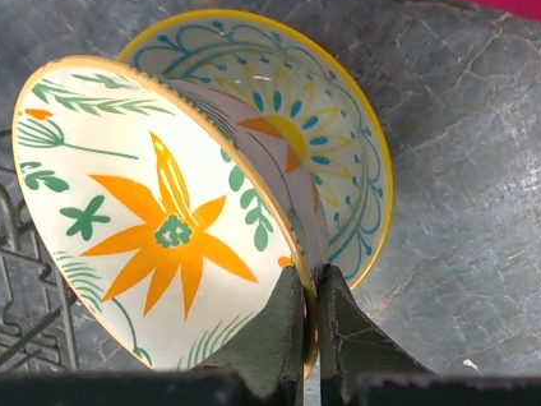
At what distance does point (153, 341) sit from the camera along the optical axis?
192 mm

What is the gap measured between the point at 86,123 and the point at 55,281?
191mm

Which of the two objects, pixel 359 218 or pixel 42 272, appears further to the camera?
pixel 42 272

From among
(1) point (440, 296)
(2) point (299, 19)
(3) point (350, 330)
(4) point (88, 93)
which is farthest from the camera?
(1) point (440, 296)

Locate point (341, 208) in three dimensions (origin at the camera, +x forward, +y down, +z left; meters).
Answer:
(0.189, 0.002, -0.027)

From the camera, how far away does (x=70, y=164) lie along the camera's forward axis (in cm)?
18.1

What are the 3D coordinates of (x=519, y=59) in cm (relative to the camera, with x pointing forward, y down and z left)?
(18.9, -5.6, -9.8)

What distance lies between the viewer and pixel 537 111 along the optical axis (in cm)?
19.3

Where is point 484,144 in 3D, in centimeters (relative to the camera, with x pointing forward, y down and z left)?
(20.5, -2.5, -9.1)

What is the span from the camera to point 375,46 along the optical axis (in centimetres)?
20.7

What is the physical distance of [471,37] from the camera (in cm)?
19.2

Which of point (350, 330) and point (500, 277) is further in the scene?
point (500, 277)

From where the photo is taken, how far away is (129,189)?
0.195m

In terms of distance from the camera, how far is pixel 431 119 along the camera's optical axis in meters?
0.209

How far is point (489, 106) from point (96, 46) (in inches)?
7.30

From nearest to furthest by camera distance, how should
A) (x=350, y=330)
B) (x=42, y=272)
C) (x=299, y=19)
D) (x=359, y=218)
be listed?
(x=350, y=330)
(x=359, y=218)
(x=299, y=19)
(x=42, y=272)

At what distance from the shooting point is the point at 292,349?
86 mm

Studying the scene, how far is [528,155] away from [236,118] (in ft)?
0.448

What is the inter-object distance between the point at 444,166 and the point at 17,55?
22.1 centimetres

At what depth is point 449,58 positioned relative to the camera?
0.649 ft

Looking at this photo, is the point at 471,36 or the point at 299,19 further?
the point at 299,19

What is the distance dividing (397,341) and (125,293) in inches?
5.61

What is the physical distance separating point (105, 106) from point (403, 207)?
0.135m
